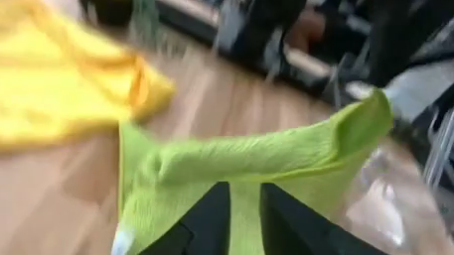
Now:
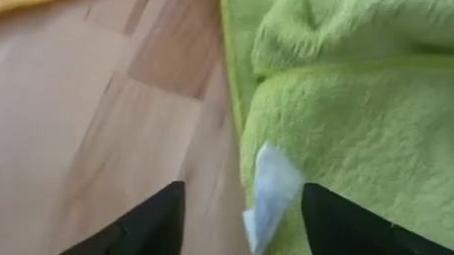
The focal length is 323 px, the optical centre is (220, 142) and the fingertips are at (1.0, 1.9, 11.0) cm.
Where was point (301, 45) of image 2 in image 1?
[151, 177]
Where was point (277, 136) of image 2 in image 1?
[133, 218]
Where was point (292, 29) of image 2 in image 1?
[148, 171]
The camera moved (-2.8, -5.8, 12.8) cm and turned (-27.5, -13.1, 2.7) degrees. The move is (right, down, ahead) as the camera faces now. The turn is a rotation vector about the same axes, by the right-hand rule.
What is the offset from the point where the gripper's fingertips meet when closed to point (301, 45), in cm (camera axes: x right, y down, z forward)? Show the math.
Match in image 1: (151, 177)
Lens distortion: small
Corrected for the turn = (151, 177) rotated by (27.5, 13.1, -2.7) degrees = (223, 18)
Parallax in x = 223 - 301 = -78 px
Pixels from centre = 223 - 220 = 3 px
Depth = (focal length × move right - pixels from centre × move ahead) / parallax = (323 × (-2.8) - 3 × 12.8) / (-78) = (-904.4 - 38.4) / (-78) = -942.8 / (-78) = 12.1 cm
Right of the camera = (x - centre x) × depth / focal length = (301 - 220) × 12.1 / 323 = 3.0 cm
Down from the camera = (y - centre y) × depth / focal length = (45 - 142) × 12.1 / 323 = -3.6 cm
Offset = (right, down, depth) - fingertips = (3.0, -3.6, 12.1) - (1.0, 1.9, 11.0) = (2.0, -5.5, 1.1) cm
Would the fingertips close on that exact spot? no
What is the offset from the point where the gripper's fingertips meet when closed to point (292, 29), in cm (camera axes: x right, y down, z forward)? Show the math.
Match in image 1: (148, 171)
Lens distortion: small
Corrected for the turn = (148, 171) rotated by (27.5, 13.1, -2.7) degrees = (220, 12)
Parallax in x = 220 - 292 = -72 px
Pixels from centre = 220 - 220 = 0 px
Depth = (focal length × move right - pixels from centre × move ahead) / parallax = (323 × (-2.8) - 0 × 12.8) / (-72) = (-904.4 - 0) / (-72) = -904.4 / (-72) = 12.6 cm
Right of the camera = (x - centre x) × depth / focal length = (292 - 220) × 12.6 / 323 = 2.8 cm
Down from the camera = (y - centre y) × depth / focal length = (29 - 142) × 12.6 / 323 = -4.4 cm
Offset = (right, down, depth) - fingertips = (2.8, -4.4, 12.6) - (1.0, 1.9, 11.0) = (1.8, -6.3, 1.6) cm
Would the fingertips close on that exact spot? no
